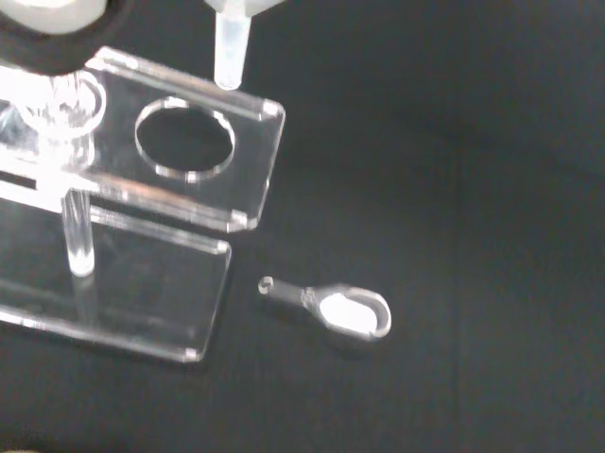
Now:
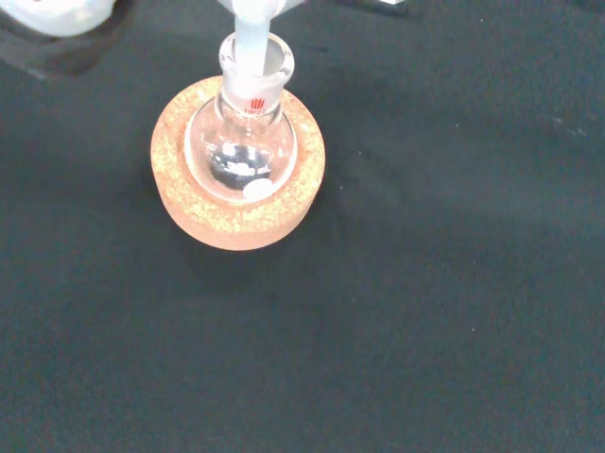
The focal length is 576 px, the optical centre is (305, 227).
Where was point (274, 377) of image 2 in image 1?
out of view
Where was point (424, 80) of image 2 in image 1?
[198, 433]
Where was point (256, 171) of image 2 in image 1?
out of view
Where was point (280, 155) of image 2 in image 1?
out of view
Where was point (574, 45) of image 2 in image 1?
[330, 394]
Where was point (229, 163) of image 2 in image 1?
out of view
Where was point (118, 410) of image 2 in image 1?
out of view
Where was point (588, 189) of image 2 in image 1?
out of view
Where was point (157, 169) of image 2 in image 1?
out of view
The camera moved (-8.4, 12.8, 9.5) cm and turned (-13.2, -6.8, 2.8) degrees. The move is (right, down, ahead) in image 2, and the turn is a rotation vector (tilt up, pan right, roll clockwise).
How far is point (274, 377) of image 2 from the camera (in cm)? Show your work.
Same point in image 1: out of view, so can't triangulate
Estimated depth ≈ 26.2 cm
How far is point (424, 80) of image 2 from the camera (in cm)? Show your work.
Same point in image 1: (198, 433)
Lens distortion: small
Corrected for the turn = (198, 433) rotated by (13.2, 6.8, -2.8) degrees = (278, 294)
Shift in y = 294 − 80 = 214 px
Pixels from centre = 294 − 227 = 67 px
Depth = (focal length × move down − pixels from centre × move ahead) / shift = (576 × 12.8 − 67 × 9.5) / 214 = (7372.8 − 636.5) / 214 = 6736.3 / 214 = 31.5 cm
